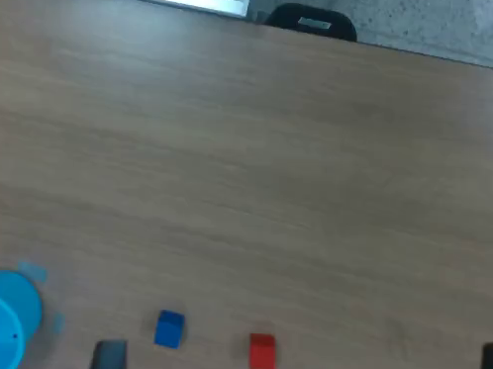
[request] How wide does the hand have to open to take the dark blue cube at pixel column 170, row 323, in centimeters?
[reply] 2.7 cm
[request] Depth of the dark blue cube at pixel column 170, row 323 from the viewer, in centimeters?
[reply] 60.8 cm
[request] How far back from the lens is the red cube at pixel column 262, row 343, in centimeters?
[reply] 60.6 cm
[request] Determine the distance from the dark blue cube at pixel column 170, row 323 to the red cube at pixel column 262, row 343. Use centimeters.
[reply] 9.4 cm
